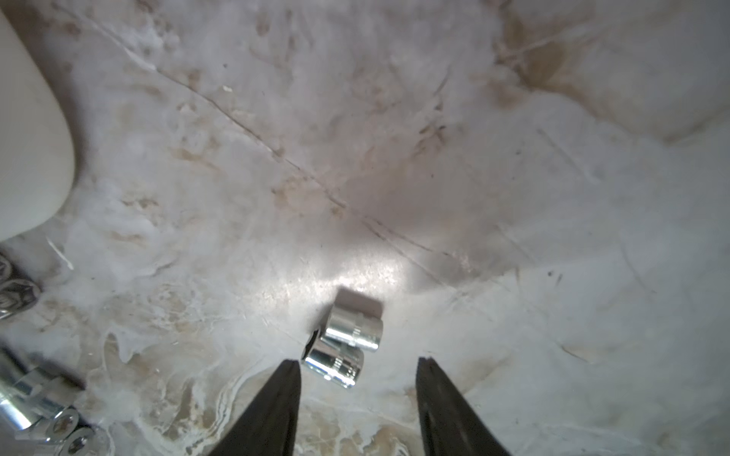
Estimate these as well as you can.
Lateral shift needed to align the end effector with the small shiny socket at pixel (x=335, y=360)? 1.2 centimetres to the left
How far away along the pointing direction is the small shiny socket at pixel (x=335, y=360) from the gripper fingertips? 1.6 centimetres
